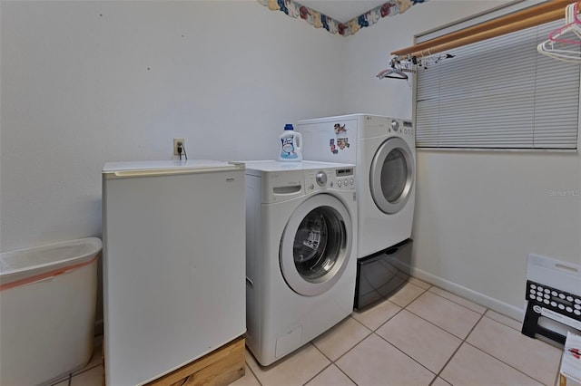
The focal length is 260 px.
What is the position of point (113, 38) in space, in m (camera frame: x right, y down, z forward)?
(-0.96, -0.84, 1.41)

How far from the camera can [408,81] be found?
2066 mm

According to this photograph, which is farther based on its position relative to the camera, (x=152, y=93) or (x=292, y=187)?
(x=152, y=93)

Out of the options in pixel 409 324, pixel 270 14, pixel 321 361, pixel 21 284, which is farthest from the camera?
pixel 270 14

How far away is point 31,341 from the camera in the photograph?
3.61 ft

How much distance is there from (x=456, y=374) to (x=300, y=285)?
853 millimetres

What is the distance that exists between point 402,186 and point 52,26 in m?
2.28

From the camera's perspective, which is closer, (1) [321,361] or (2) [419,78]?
(1) [321,361]

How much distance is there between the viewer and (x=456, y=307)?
1.79 metres

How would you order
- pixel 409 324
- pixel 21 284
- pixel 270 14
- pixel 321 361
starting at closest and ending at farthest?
pixel 21 284 < pixel 321 361 < pixel 409 324 < pixel 270 14

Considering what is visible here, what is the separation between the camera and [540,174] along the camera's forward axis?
1535 millimetres

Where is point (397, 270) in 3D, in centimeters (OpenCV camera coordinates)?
(81, 59, 197)

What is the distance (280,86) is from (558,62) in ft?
5.67

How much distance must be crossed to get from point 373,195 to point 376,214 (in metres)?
0.14

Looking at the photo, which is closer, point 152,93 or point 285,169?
point 285,169

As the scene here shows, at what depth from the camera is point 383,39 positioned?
2230 mm

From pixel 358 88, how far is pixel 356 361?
2.20 meters

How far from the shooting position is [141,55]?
149 centimetres

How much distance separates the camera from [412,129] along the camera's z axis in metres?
2.02

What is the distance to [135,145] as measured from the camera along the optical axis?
1514 millimetres

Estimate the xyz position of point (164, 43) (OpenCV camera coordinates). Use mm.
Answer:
(-754, -896, 1562)

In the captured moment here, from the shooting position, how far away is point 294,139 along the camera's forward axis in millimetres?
1784

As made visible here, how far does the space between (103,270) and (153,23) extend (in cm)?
142
